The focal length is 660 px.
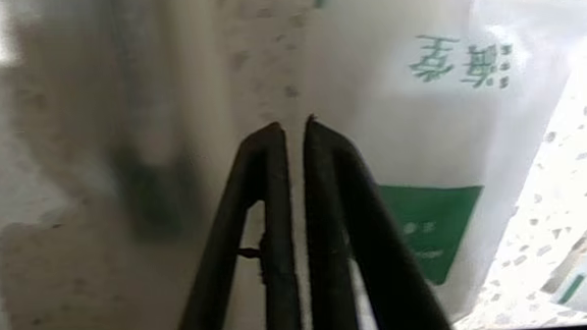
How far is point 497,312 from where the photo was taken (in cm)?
19.0

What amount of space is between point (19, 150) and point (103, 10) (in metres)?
0.039

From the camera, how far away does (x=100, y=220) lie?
160 millimetres

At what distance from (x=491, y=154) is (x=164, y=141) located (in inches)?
2.93

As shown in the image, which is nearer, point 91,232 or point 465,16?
point 465,16

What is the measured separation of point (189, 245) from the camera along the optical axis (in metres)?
0.166

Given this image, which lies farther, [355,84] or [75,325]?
[75,325]

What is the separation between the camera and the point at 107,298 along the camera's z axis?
0.171 m

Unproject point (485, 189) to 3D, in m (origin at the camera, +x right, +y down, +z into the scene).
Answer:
(0.044, 0.006, 0.157)

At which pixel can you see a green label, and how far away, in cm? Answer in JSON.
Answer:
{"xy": [440, 222], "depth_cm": 15.4}

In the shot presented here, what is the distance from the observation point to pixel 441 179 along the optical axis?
14.9 centimetres

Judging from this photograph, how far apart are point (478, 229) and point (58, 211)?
10.2cm

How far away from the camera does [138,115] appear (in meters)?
0.150

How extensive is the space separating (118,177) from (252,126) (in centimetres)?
3.4

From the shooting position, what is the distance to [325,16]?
142 millimetres

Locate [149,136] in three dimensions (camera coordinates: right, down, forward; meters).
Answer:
(-0.034, -0.007, 0.153)

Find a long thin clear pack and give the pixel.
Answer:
[99, 10]

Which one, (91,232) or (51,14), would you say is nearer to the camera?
(51,14)

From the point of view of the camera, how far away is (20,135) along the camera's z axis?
148 millimetres
